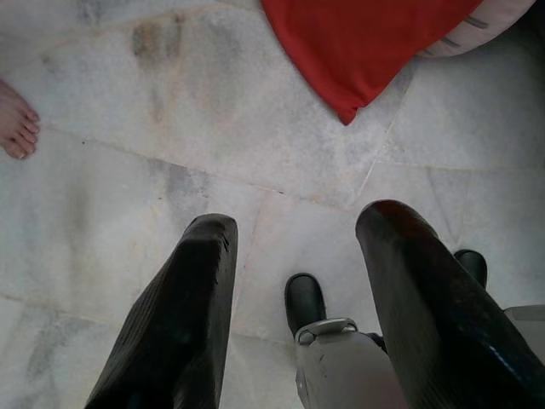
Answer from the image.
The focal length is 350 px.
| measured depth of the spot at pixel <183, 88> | 65 cm |
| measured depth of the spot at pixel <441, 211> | 65 cm |
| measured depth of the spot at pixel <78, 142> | 65 cm |
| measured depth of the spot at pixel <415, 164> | 65 cm |
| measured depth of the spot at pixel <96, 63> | 66 cm |
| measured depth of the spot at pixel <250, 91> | 65 cm |
